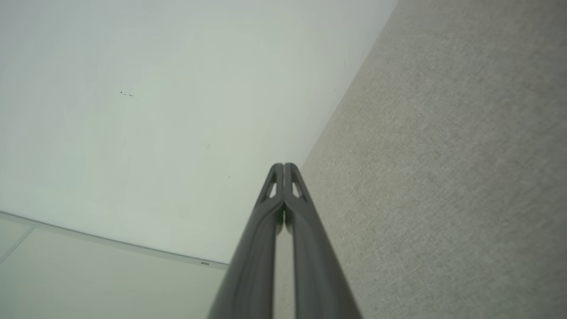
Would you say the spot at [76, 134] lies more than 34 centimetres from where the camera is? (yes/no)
Yes

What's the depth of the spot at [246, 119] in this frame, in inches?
Maybe 25.2 inches.

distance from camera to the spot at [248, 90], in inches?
Its depth is about 23.2 inches.

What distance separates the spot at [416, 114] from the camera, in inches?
Estimated at 8.1 inches.

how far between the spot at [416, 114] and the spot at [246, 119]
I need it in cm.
About 49.9 centimetres, straight-line.

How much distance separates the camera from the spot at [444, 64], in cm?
The camera is 19.1 centimetres from the spot at [444, 64].

